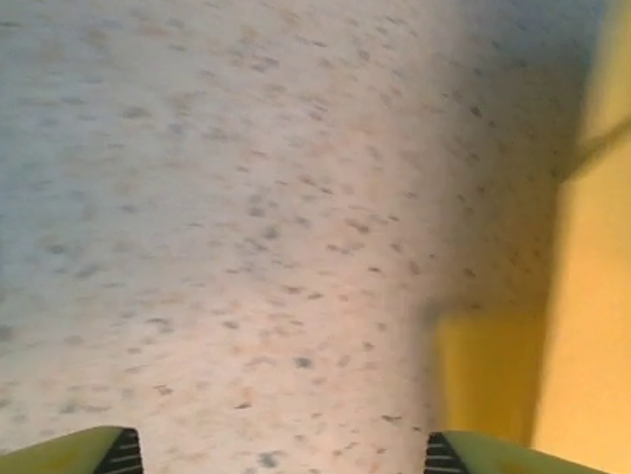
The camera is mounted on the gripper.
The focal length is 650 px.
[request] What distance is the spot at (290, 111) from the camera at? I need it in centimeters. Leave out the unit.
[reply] 17.5
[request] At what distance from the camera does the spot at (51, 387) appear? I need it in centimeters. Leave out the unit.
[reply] 14.1
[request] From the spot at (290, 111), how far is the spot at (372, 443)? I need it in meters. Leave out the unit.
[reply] 0.095
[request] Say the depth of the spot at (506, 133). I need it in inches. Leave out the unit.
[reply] 8.6
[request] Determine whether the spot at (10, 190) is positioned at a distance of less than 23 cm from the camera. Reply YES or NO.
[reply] YES
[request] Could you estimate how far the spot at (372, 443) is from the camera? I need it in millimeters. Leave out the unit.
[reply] 185
